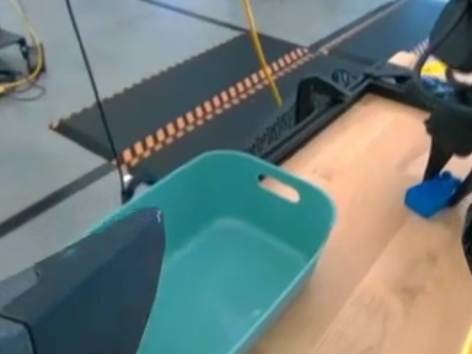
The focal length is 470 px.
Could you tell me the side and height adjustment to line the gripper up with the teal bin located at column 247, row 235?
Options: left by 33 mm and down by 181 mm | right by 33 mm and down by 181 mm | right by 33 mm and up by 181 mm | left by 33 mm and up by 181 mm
left by 33 mm and down by 181 mm
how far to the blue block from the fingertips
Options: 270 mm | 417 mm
417 mm
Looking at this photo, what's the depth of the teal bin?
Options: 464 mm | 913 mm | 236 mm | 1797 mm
464 mm
